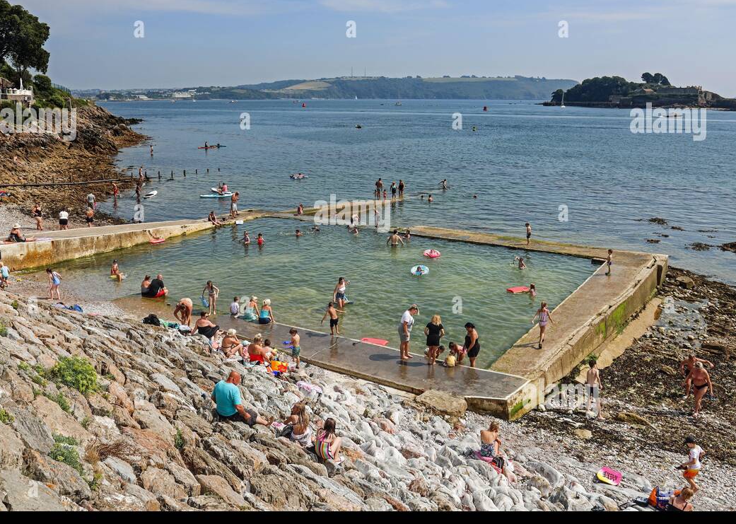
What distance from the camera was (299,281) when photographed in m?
26.2

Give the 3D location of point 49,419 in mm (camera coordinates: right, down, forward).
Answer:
(-4508, 2228, 8646)

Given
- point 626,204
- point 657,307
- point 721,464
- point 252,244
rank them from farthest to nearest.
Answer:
point 626,204, point 252,244, point 657,307, point 721,464

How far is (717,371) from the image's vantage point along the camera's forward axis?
1958 cm

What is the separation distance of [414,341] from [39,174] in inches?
1802

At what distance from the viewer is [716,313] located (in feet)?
82.4

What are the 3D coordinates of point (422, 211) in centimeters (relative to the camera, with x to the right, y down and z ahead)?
(401, -372, 4560)

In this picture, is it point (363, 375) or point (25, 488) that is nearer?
point (25, 488)

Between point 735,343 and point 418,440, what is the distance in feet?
48.8

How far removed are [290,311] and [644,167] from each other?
65.5 metres

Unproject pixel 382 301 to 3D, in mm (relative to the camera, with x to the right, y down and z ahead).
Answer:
(535, 1514, 23692)

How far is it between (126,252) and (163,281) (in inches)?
238

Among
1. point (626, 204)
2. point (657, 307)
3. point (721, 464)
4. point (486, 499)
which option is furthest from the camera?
point (626, 204)

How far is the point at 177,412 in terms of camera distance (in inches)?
429

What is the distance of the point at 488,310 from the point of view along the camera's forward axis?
75.6ft

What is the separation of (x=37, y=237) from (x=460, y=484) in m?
24.4

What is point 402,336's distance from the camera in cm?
1723

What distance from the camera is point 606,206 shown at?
48850mm

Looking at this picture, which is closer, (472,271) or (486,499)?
(486,499)

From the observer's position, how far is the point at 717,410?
55.9 ft

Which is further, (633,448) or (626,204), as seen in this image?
(626,204)

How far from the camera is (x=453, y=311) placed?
22.7 metres

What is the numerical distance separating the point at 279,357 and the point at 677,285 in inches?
792
